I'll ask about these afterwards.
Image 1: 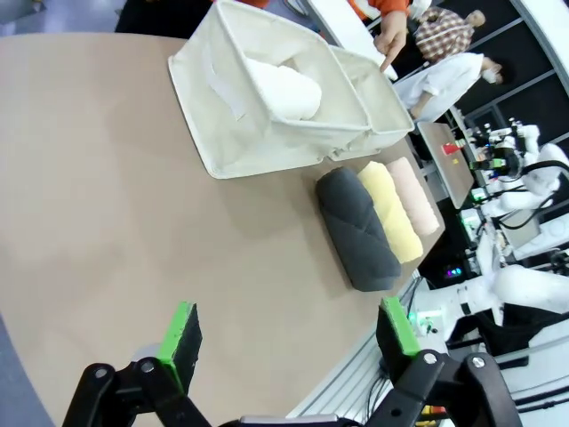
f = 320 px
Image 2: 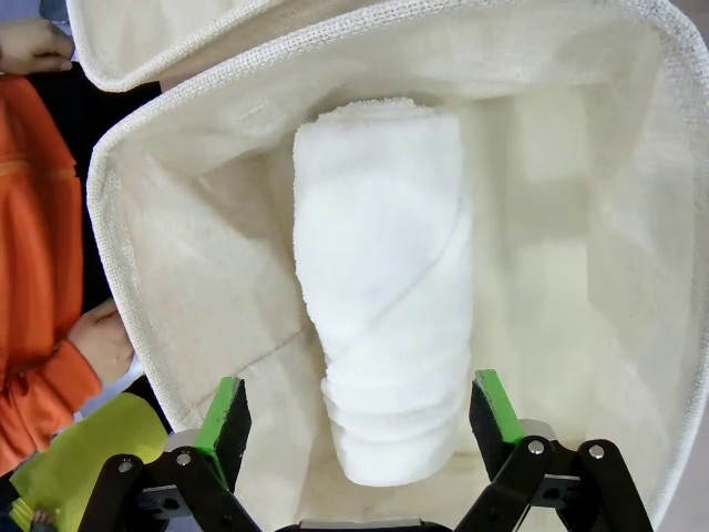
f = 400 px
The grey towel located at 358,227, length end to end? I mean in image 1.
Around 214 mm.
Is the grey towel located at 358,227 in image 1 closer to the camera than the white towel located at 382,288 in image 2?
No.
